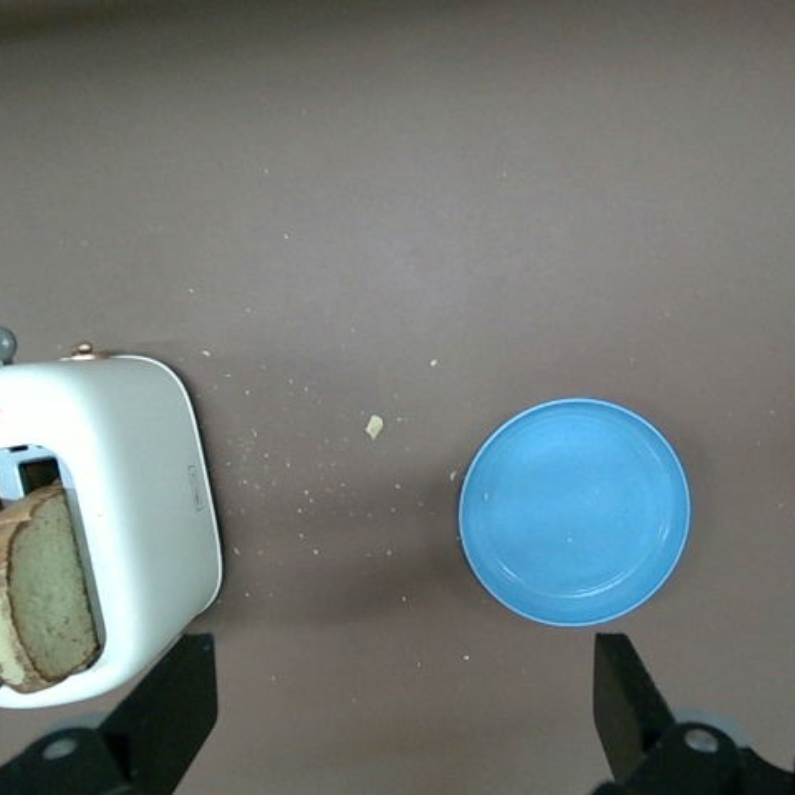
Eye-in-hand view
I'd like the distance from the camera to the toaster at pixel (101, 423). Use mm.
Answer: around 410 mm
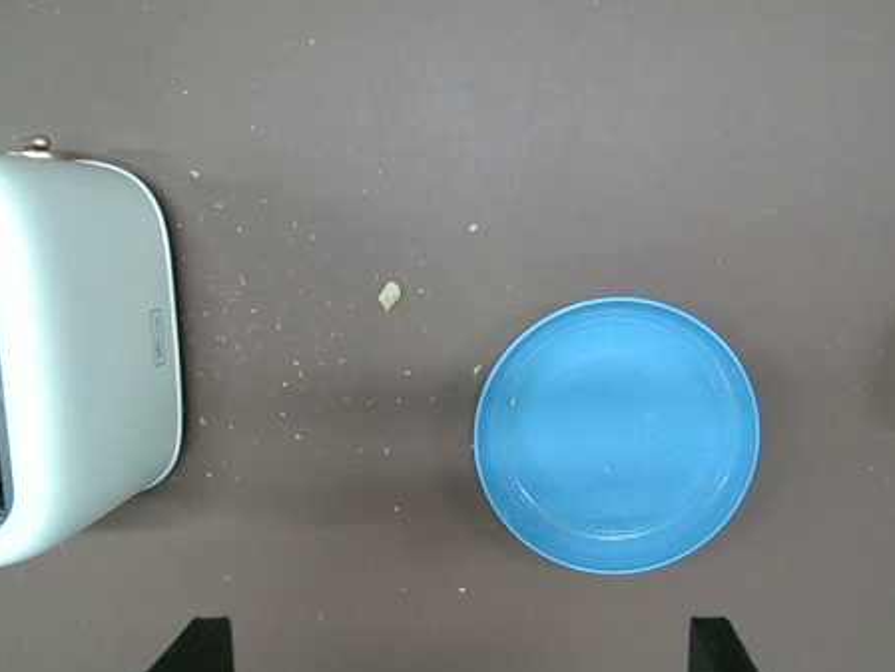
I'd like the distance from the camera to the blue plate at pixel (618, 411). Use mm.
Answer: around 552 mm
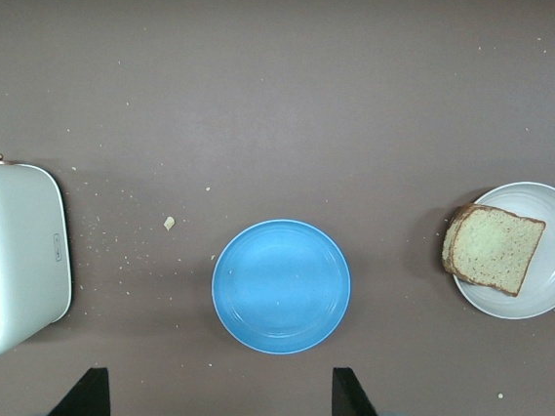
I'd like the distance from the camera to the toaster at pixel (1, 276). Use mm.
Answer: around 404 mm
